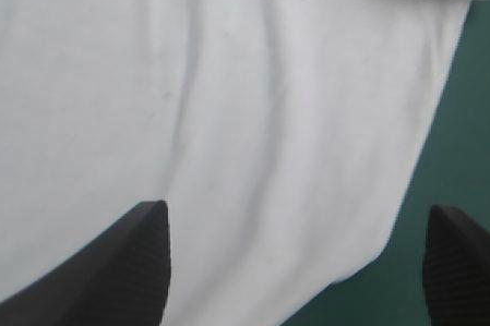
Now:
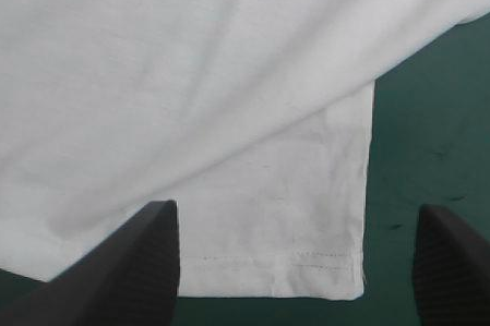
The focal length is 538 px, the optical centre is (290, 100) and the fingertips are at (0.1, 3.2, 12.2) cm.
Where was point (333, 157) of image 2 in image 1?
out of view
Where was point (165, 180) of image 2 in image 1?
out of view
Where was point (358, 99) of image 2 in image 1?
out of view
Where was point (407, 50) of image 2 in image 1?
[287, 312]
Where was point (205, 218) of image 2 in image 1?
out of view
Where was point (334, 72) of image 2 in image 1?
out of view
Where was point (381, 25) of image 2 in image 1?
[264, 288]
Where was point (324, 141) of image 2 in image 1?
out of view
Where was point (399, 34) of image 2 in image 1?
[280, 296]
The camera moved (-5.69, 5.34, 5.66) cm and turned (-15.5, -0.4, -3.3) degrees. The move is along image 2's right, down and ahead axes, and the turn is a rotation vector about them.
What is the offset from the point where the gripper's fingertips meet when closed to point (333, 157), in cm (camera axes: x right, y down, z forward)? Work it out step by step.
Match in image 1: out of view, so can't triangulate
Estimated depth ≈ 25.2 cm
Right of the camera = (x - centre x) × depth / focal length = (333 - 290) × 25.2 / 538 = 2.0 cm
Down from the camera = (y - centre y) × depth / focal length = (157 - 100) × 25.2 / 538 = 2.7 cm
From the fingertips = (right, down, depth) - fingertips = (2.0, 2.7, 25.2) - (0.1, 3.2, 12.2) = (1.9, -0.5, 13.0) cm
Between the fingers? no
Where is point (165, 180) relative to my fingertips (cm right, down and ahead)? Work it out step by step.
Match in image 1: out of view, so can't triangulate
Estimated depth ≈ 26.1 cm
Right of the camera = (x - centre x) × depth / focal length = (165 - 290) × 26.1 / 538 = -6.1 cm
Down from the camera = (y - centre y) × depth / focal length = (180 - 100) × 26.1 / 538 = 3.9 cm
From the fingertips = (right, down, depth) - fingertips = (-6.1, 3.9, 26.1) - (0.1, 3.2, 12.2) = (-6.2, 0.7, 13.9) cm
Between the fingers? no
